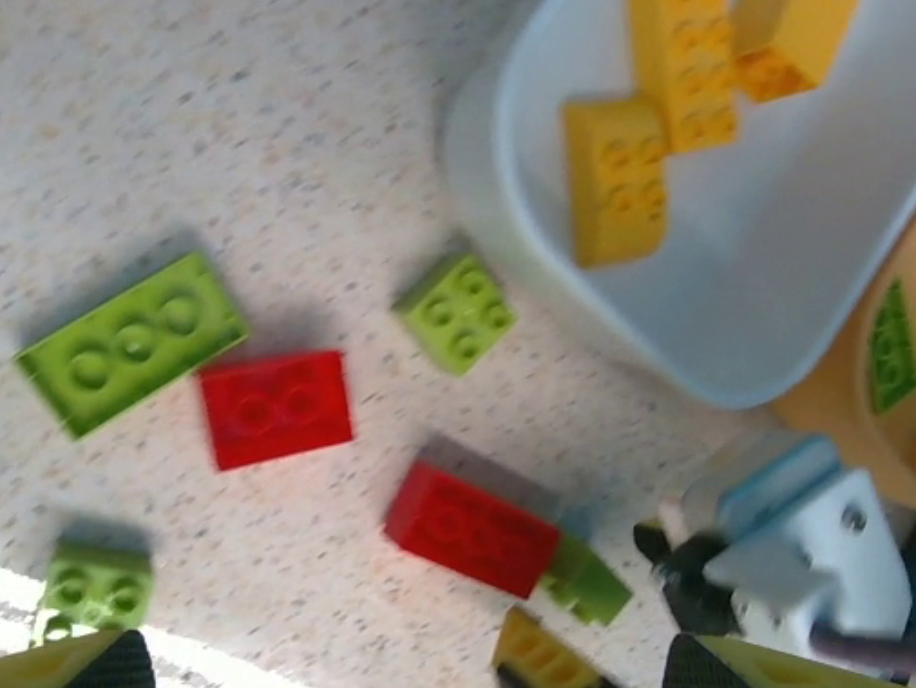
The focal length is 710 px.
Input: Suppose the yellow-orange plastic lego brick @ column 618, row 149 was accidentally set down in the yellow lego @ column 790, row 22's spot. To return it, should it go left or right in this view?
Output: Left.
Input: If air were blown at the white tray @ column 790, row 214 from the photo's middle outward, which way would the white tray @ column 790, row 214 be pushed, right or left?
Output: Right.
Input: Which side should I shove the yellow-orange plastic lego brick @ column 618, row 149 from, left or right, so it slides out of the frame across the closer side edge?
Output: Left.
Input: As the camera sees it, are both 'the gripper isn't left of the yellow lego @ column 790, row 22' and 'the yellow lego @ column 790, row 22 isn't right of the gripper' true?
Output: No.
